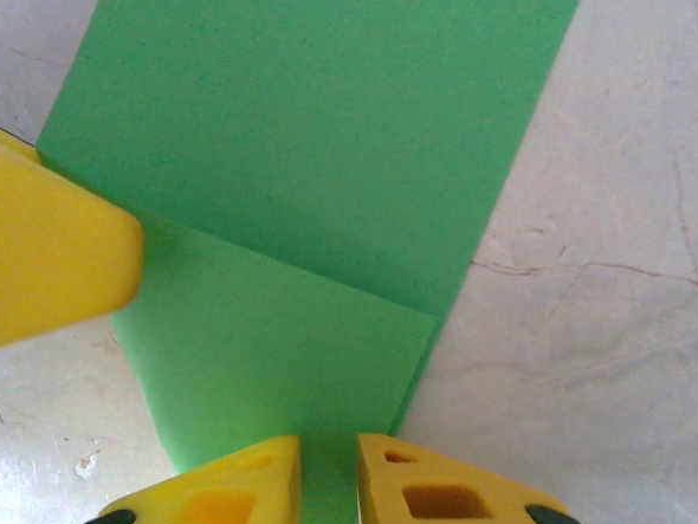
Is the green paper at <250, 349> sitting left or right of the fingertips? left
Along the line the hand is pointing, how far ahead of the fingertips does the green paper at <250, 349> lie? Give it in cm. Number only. 2.5
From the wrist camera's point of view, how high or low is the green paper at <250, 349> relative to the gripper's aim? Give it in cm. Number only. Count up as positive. +1.0
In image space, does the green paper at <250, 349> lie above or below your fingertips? above
